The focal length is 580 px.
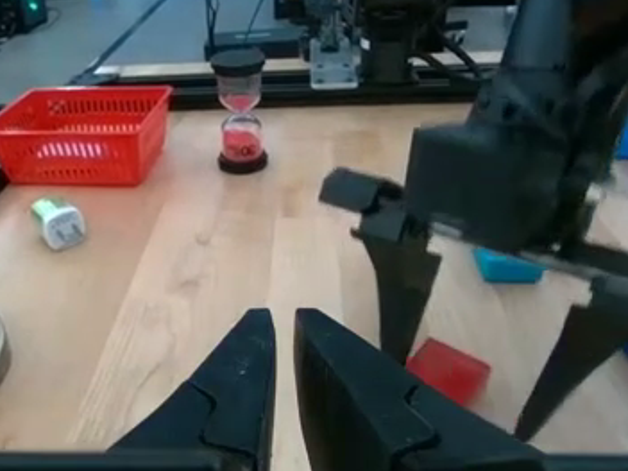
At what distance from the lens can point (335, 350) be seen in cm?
8.7

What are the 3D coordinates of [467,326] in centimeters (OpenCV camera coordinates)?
(8.7, 5.3, 35.4)

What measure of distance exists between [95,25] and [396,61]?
163.32 inches

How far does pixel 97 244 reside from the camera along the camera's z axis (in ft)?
1.385

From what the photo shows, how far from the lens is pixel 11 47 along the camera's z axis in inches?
147.46

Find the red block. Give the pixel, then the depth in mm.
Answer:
(448, 371), 302 mm

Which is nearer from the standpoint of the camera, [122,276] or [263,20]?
[122,276]

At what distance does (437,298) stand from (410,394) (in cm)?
30.9

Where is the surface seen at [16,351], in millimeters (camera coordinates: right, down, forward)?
(-178, 70, 326)

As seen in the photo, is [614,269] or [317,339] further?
[614,269]

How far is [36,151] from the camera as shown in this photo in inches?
18.93

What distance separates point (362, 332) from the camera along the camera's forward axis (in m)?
0.349

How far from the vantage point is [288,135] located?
581mm

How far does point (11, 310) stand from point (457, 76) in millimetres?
510

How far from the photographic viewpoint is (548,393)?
0.863 feet

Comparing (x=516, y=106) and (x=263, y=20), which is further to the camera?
(x=263, y=20)

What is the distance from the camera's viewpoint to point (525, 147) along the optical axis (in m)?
0.223

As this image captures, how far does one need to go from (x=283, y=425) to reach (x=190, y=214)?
219 mm
